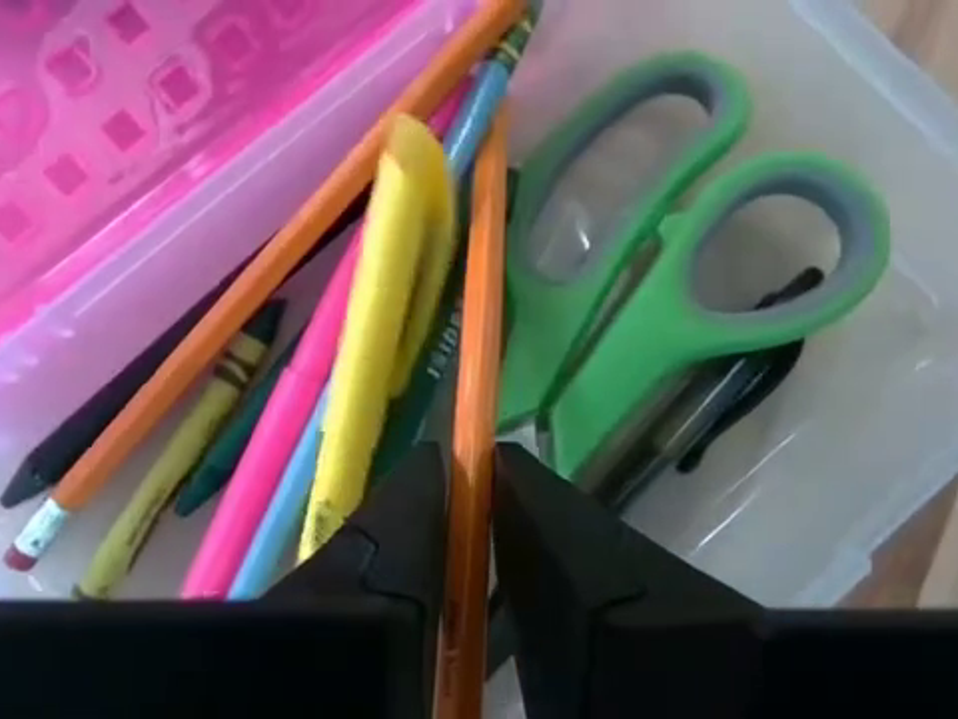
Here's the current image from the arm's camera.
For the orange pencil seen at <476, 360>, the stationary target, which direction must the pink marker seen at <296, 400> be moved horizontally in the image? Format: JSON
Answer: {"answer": "right"}
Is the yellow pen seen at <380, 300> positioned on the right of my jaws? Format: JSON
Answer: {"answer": false}
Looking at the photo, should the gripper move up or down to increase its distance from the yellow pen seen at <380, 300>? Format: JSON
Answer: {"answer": "down"}
